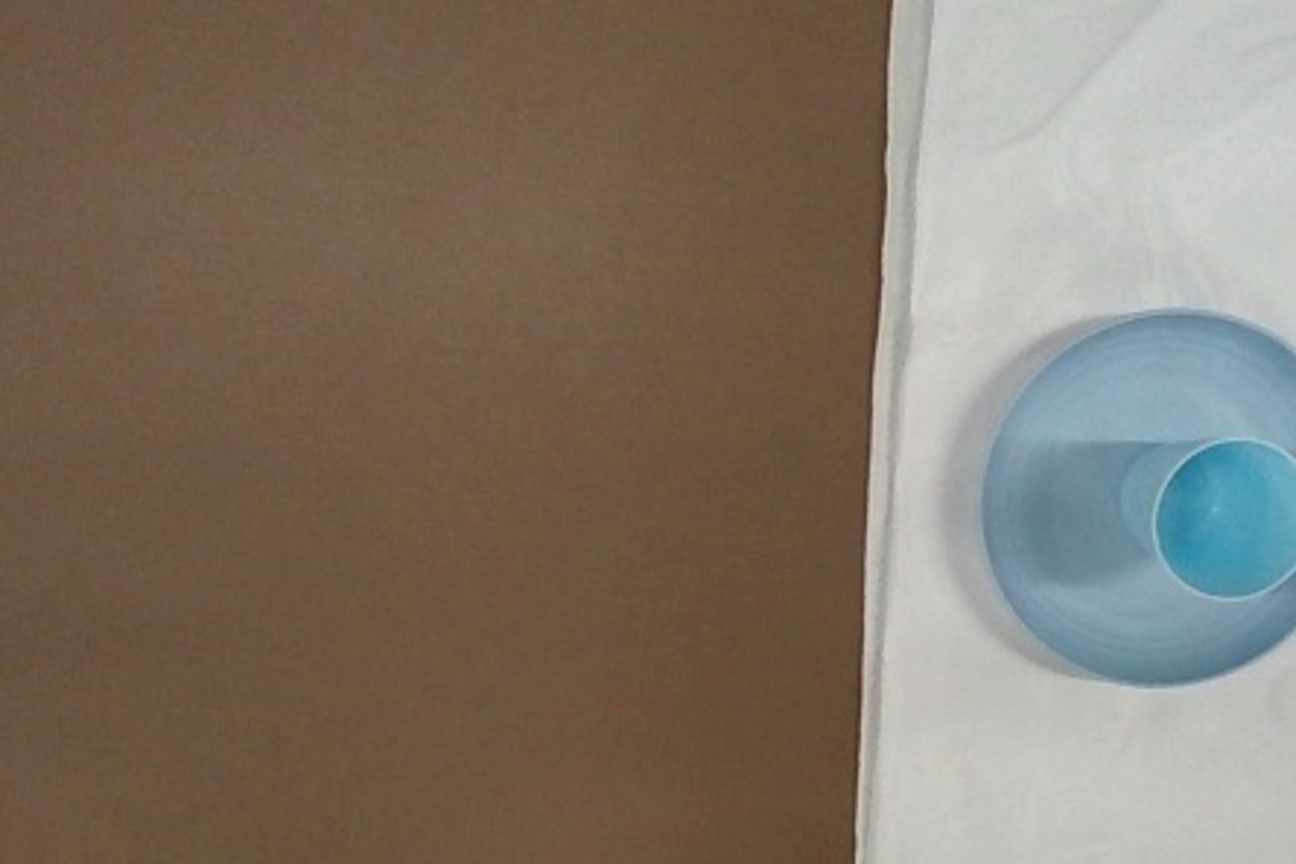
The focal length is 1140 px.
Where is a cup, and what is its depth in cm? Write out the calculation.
Pixel: (1233, 515)
Endpoints: (1218, 439), (1218, 596)
Span in the image = 596 - 439 = 157 px
Physical span: about 7.8 cm
Distance from the camera = focal length * physical span / span in the image = 1140 * 7.8 / 157 = 56.6 cm
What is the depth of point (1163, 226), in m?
0.58
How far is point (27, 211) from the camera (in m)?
0.59
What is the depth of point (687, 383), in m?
0.60
